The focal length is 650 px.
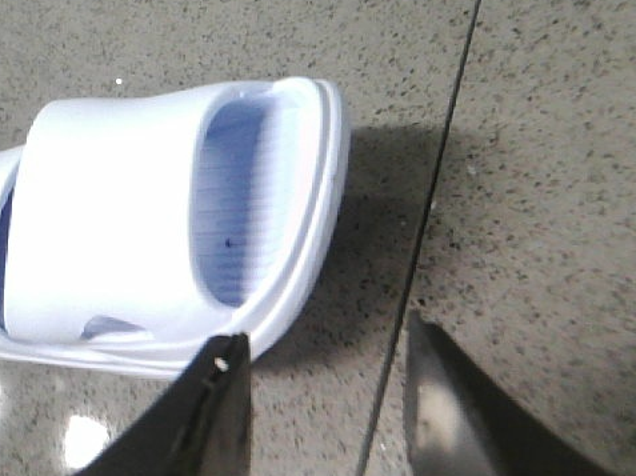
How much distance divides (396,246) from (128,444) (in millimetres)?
186

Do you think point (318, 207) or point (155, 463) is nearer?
point (155, 463)

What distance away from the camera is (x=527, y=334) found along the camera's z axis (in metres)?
0.223

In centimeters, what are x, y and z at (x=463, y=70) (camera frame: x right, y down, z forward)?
(6.1, -7.0, 27.3)

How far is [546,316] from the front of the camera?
0.730ft

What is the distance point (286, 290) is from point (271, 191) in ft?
0.109

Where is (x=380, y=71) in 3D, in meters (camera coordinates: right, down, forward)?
(0.028, -0.075, 0.293)

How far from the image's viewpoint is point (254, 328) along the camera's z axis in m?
0.201

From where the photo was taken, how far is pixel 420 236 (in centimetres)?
25.4

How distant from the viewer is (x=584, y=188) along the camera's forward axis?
23.1cm

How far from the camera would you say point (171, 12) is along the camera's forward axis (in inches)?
15.09

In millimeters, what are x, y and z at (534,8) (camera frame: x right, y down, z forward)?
(89, -94, 267)

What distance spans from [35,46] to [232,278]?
322 millimetres

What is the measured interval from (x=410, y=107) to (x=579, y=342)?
0.118m

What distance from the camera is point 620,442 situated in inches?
7.89

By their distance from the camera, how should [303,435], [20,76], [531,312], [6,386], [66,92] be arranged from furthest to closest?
[20,76]
[66,92]
[6,386]
[303,435]
[531,312]

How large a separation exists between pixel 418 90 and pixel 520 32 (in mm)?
47

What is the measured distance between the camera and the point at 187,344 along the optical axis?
212 mm

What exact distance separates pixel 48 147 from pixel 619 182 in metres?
0.197

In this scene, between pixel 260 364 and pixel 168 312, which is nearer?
pixel 168 312

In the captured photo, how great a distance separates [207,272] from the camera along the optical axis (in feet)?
0.673

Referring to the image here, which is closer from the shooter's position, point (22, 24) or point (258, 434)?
point (258, 434)

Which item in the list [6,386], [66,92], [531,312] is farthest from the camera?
[66,92]
